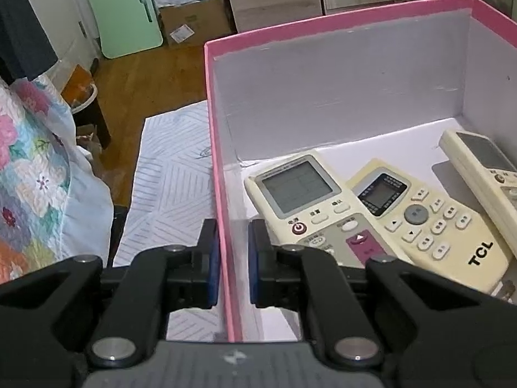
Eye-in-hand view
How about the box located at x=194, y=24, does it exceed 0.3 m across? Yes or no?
No
